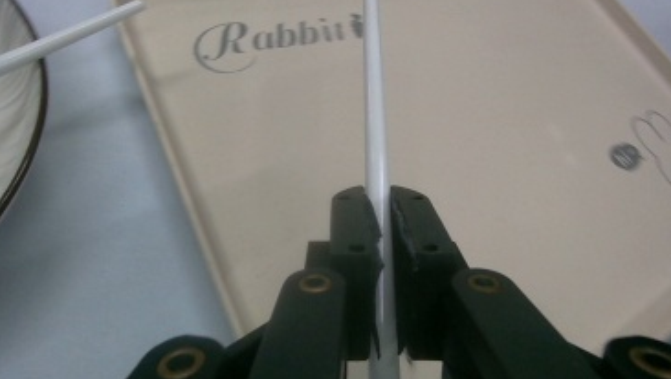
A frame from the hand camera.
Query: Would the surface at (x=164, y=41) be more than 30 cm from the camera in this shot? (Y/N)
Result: N
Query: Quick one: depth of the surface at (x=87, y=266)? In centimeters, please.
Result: 13.5 cm
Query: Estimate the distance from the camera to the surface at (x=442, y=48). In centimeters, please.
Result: 24.5 cm
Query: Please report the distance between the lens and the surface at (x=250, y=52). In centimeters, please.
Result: 19.7 cm
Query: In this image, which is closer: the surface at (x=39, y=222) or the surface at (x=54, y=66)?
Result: The surface at (x=39, y=222)
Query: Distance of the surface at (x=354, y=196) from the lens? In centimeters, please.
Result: 11.7 cm
